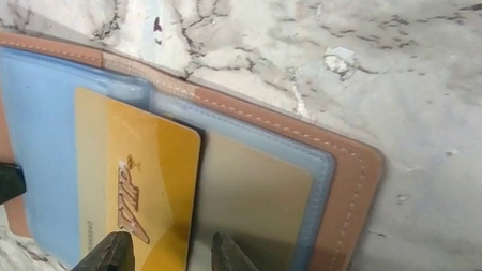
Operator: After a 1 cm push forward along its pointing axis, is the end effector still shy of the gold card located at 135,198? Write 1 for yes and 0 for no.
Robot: 1
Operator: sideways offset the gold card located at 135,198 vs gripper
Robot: Left by 0.5 in
